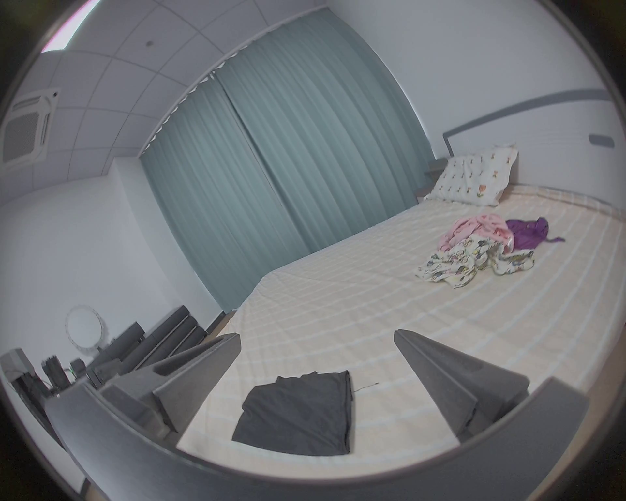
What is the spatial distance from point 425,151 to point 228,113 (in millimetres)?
2151

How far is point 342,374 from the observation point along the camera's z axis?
0.356m

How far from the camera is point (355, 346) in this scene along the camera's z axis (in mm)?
437

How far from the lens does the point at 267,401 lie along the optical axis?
0.351 meters

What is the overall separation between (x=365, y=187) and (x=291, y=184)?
0.740 meters

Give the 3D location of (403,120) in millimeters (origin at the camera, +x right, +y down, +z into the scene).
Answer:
(899, -1285, 1289)

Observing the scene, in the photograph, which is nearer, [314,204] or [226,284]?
[314,204]

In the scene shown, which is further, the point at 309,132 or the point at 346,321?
the point at 309,132

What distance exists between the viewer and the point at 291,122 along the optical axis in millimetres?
1422

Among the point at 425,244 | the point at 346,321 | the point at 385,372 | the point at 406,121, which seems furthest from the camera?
the point at 406,121

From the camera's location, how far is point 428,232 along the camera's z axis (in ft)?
2.552

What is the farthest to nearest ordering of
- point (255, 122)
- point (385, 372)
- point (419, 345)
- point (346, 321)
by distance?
point (255, 122) > point (346, 321) > point (385, 372) > point (419, 345)

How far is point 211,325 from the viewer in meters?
2.081

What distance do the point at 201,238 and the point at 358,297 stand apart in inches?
85.53

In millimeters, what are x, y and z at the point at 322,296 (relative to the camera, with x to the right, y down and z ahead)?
(47, 211, 780)

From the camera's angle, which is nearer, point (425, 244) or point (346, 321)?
point (346, 321)

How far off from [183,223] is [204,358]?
2.604 meters

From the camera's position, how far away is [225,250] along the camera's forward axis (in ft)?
6.637

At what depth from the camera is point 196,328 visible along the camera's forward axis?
1882 mm

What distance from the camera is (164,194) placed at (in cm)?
184.7

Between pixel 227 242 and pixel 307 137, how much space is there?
1.525 m

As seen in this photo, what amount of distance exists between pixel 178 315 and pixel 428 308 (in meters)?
2.514

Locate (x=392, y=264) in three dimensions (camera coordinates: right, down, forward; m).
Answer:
(0.356, 0.060, 0.715)
